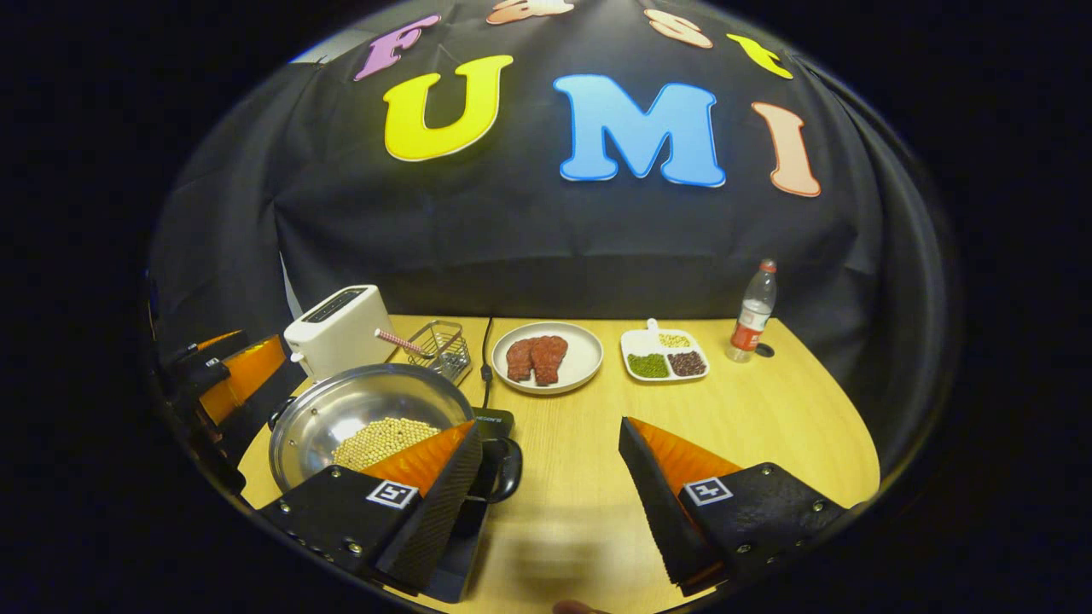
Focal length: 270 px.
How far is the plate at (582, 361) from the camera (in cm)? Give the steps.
Physical span: about 20.4 cm
Edges: (491, 358), (601, 358)
Apparent span = 601 - 491 = 110 px
Depth = focal length * physical span / apparent span = 270 * 20.4 / 110 = 50.1 cm
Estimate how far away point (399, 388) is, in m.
0.29
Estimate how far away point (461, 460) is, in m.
0.10
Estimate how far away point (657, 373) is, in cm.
43.7
